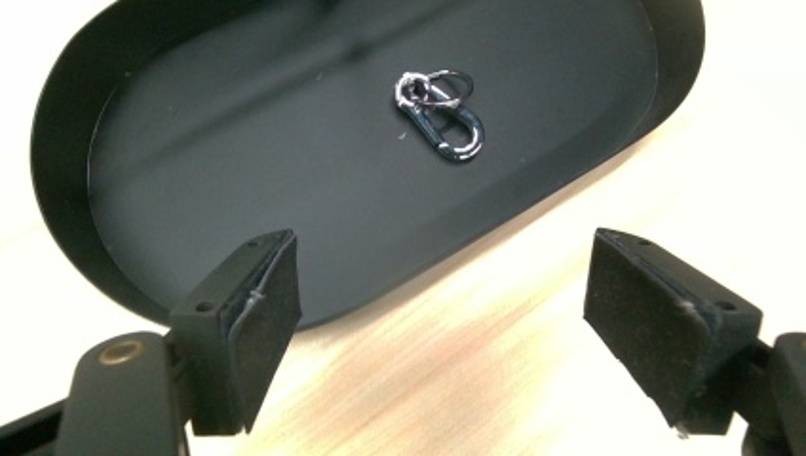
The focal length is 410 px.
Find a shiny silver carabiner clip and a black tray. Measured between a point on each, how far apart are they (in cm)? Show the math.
Shiny silver carabiner clip: pixel (421, 97), depth ≈ 19.7 cm
Black tray: pixel (225, 133), depth ≈ 18.2 cm
Difference in the image plane ≈ 9.0 cm
Depth difference = 19.7 − 18.2 = 1.5 cm
Total distance = √(difference in the image plane² + depth difference²) = √(9.0² + 1.5²) = 9.1 cm
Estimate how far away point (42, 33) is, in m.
0.181
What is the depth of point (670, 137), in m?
0.214
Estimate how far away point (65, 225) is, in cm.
14.9
